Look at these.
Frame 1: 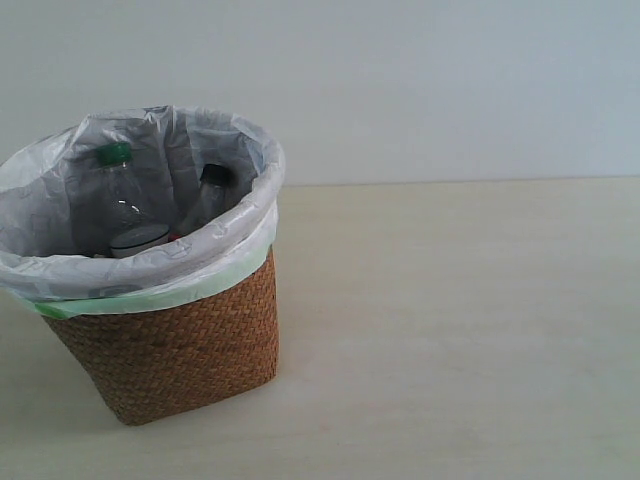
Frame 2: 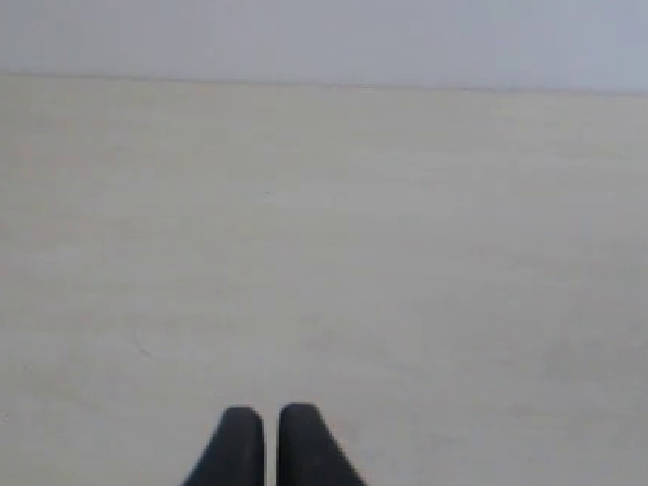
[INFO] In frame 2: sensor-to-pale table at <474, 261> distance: 461 mm
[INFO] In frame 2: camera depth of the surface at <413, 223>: 494 mm
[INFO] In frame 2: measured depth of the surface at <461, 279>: 447 mm
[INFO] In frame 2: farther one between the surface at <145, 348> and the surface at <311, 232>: the surface at <311, 232>
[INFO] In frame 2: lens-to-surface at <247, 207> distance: 504 mm
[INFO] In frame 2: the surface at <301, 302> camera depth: 425 mm
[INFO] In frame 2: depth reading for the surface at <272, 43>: 653 mm
